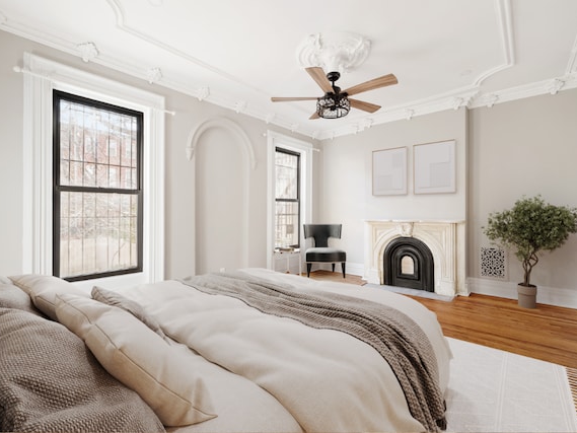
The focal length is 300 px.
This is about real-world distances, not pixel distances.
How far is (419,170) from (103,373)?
4906 millimetres

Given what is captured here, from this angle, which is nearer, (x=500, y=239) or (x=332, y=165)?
(x=500, y=239)

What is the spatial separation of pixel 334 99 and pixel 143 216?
2570 millimetres

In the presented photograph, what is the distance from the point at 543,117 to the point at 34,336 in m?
5.37

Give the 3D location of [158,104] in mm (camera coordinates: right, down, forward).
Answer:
(-1558, -1337, 3552)

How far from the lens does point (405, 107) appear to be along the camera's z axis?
4.82m

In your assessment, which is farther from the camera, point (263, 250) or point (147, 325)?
point (263, 250)

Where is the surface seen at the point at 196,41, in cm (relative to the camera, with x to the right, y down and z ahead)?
(-92, -174, 295)

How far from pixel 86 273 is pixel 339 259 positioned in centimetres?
349

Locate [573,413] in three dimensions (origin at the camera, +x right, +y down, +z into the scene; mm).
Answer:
(1674, 1157, 1792)

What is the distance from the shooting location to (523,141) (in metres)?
4.11

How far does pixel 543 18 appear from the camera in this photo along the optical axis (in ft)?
8.75

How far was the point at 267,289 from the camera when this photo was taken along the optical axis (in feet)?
6.23

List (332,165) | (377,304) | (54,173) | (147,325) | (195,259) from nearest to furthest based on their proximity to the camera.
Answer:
(147,325) < (377,304) < (54,173) < (195,259) < (332,165)

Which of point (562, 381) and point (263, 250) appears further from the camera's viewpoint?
point (263, 250)

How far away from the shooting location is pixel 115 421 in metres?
0.63

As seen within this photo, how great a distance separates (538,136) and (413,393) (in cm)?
437

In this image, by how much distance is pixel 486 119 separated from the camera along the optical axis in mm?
4377

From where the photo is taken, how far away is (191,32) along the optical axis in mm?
2814

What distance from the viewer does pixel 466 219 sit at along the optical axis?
4.46m

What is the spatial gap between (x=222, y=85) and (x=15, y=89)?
2126 mm

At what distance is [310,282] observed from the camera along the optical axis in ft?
7.22

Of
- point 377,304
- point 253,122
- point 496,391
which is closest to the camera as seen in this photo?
point 377,304
